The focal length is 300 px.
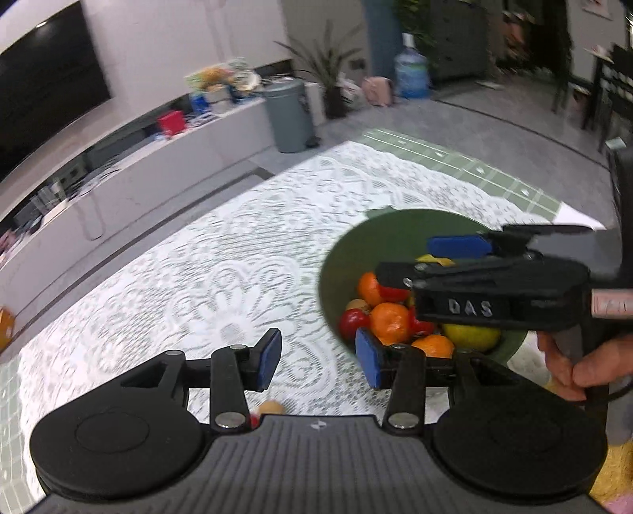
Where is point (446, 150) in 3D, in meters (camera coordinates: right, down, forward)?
(0.276, -0.244, 0.559)

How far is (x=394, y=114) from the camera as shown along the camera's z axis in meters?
1.861

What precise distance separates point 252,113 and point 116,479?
1807mm

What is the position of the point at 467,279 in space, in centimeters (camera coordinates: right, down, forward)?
(7.2, 0.7, 12.9)

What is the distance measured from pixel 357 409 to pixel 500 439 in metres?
0.225

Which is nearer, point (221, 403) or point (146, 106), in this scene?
point (221, 403)

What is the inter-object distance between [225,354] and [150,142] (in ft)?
6.070

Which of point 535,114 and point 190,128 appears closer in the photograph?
point 190,128

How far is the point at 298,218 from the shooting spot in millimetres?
466

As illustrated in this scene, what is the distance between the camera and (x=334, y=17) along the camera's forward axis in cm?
163.1

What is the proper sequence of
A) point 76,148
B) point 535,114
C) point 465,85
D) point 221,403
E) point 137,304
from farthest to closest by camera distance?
point 465,85
point 535,114
point 76,148
point 137,304
point 221,403

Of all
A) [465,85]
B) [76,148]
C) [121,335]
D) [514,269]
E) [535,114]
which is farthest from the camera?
[465,85]

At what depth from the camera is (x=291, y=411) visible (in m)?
0.258

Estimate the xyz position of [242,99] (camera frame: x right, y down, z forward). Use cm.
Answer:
(-46.9, -103.6, 160.3)

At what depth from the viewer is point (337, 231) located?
42.8cm

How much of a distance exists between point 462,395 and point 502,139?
1942 millimetres

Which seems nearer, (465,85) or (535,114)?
(535,114)

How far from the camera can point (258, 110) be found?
1551mm

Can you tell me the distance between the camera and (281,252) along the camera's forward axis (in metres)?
0.418

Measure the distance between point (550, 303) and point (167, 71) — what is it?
1.929 metres

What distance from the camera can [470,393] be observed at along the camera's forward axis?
65 millimetres

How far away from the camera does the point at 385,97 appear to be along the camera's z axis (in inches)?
77.14

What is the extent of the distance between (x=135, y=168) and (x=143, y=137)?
1.129 ft
